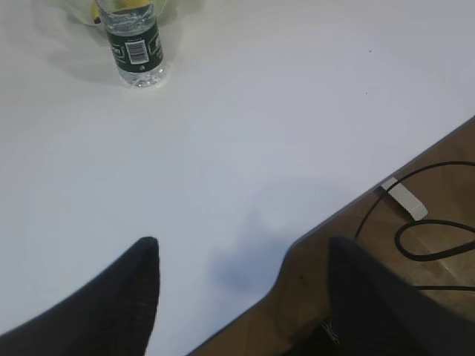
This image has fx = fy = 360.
Q: Is the bottle near 129,20 positioned less than 20 inches from the arm's fingertips?
A: Yes.
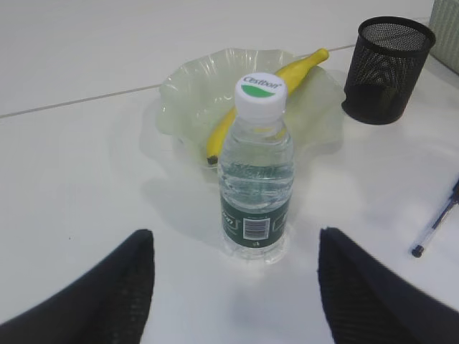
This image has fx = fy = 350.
Q: Is the bottle near 255,160 positioned less than 2 inches from the arm's fingertips?
A: No.
